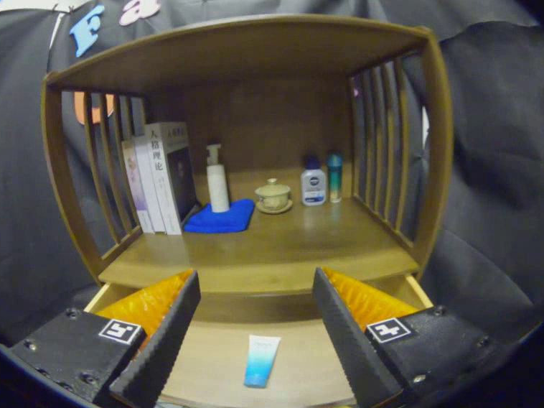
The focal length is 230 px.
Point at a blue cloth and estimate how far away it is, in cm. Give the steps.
Pixel: (210, 222)
Opposite edges: (186, 223), (251, 213)
Apparent size = sqrt((251 - 186)**2 + (223 - 213)**2) = 66 px
Physical size ~ 14.9 cm
Distance = focal length * physical size / apparent size = 230 * 14.9 / 66 = 51.9 cm
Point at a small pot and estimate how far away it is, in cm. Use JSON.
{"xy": [273, 193], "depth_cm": 52.3}
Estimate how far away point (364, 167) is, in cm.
50.0
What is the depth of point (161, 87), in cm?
45.6
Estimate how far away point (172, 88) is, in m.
0.499
